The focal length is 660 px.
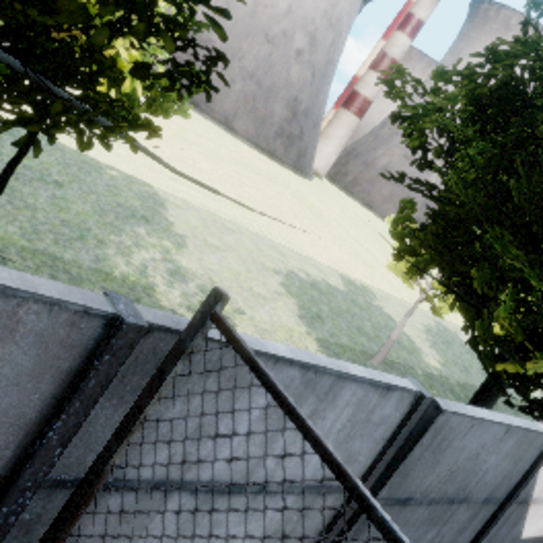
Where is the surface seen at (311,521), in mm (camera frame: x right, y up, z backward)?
(334, -1837, -5264)

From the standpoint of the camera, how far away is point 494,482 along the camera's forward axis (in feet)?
22.6

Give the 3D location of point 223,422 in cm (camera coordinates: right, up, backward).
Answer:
(-25, -83, -396)

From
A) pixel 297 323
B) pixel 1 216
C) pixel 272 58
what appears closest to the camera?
pixel 1 216

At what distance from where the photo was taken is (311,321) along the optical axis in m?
21.5

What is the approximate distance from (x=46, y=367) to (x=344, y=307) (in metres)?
24.0

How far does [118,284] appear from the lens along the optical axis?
1446 centimetres

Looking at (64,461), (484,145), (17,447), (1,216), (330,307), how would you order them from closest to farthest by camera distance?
(17,447), (64,461), (484,145), (1,216), (330,307)

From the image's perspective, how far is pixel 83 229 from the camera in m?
16.2

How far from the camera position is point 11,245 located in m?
13.0

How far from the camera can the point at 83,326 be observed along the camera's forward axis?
118 inches

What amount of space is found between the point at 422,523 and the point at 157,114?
923 cm

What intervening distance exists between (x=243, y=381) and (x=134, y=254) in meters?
13.4

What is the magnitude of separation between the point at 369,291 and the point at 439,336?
465 cm

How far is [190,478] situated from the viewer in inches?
160

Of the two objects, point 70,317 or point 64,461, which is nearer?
point 70,317

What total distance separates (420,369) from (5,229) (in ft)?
54.6

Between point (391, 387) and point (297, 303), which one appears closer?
point (391, 387)

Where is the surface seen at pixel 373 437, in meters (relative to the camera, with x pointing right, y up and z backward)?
(0.79, -1.21, -5.12)

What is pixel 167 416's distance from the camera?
366cm

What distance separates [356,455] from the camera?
5.13 meters

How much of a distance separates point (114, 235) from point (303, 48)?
64.0m

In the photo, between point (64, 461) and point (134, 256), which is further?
point (134, 256)
